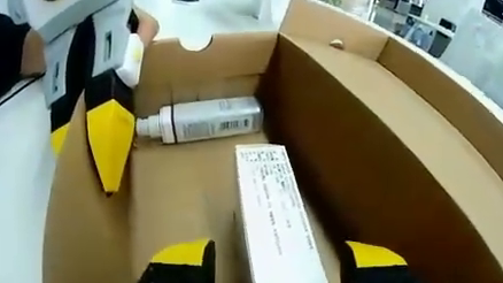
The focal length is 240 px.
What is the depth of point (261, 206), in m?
0.100
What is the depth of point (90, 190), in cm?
9.7
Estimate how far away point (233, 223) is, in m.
0.157
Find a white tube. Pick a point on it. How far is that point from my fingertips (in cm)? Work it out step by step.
Where the fingertips would meet: at (286, 236), depth ≈ 12.8 cm
White tube: at (185, 122), depth ≈ 19.7 cm
Forward = object depth - fingertip depth = 19.7 - 12.8 = 6.9 cm
Right of the fingertips ≈ -8.0 cm
Down from the fingertips ≈ -6.8 cm
Distance = √(forward² + right² + down²) = √(6.9² + (-8.0)² + (-6.8)²) = 12.6 cm
